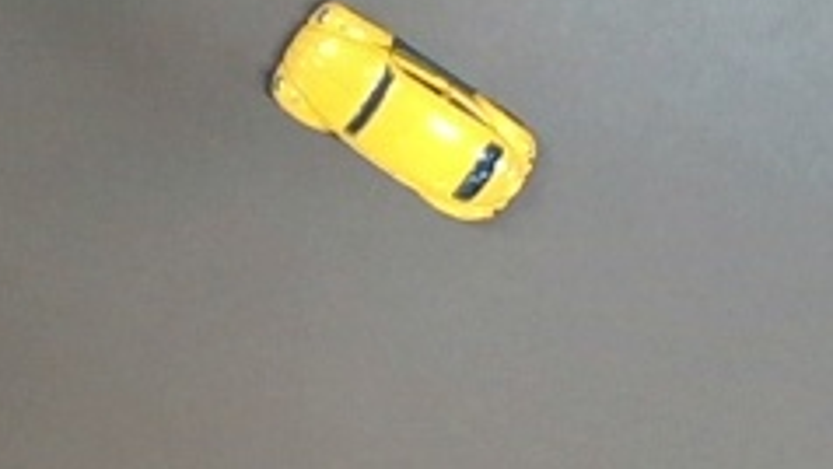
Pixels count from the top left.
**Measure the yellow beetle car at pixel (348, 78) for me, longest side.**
10cm

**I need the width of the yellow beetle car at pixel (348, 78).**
4cm

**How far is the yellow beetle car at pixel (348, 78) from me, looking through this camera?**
50cm

